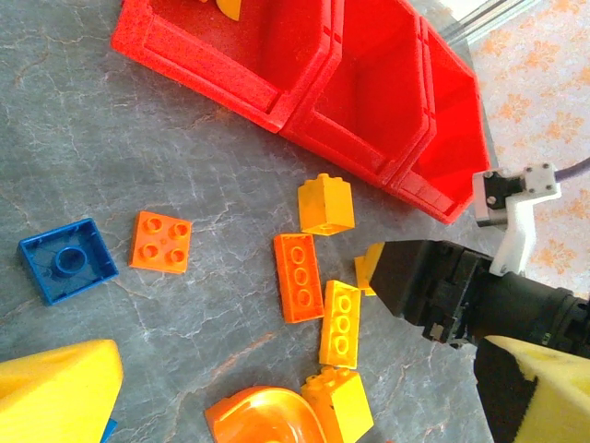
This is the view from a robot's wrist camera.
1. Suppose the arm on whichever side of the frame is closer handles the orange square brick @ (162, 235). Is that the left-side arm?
Yes
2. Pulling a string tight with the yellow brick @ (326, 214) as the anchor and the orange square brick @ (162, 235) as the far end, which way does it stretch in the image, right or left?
Left
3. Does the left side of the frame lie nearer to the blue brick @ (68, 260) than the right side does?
Yes
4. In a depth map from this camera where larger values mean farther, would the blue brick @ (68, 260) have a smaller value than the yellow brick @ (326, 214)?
Yes
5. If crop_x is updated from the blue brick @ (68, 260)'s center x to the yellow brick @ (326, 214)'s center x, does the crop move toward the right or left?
Right
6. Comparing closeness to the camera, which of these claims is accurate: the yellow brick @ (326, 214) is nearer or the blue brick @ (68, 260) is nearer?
The blue brick is nearer
